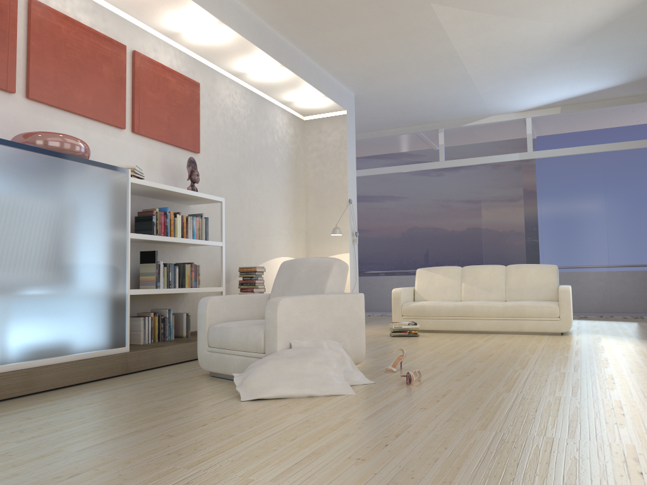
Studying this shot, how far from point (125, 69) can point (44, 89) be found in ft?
3.18

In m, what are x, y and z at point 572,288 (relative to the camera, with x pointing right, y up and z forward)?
(4.16, -0.76, 9.35)

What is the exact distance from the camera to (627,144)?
9110 millimetres

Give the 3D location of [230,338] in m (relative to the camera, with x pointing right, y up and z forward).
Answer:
(-0.63, -0.65, 3.82)

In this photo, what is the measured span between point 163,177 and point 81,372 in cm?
245

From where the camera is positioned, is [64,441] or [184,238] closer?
[64,441]

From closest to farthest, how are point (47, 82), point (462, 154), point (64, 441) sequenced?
point (64, 441), point (47, 82), point (462, 154)

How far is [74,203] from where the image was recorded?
383 cm

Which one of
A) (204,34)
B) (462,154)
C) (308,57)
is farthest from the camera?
(462,154)

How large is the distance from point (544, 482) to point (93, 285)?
320cm

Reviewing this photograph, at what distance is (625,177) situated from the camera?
9117 millimetres

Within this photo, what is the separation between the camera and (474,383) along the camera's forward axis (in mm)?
3601

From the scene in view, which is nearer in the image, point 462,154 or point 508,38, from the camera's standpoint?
point 508,38

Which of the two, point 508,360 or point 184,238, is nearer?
point 508,360

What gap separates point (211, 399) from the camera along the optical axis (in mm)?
3228

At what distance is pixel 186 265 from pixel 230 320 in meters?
1.34

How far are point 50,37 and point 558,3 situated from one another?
5000 mm

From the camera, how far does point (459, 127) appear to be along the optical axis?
10320mm

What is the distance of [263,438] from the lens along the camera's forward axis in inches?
94.3

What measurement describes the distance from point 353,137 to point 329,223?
1398 millimetres

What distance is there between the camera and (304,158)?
8665mm

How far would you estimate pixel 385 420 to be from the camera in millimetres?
2675

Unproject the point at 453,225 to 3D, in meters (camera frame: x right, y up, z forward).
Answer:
(3.69, 0.47, 15.84)
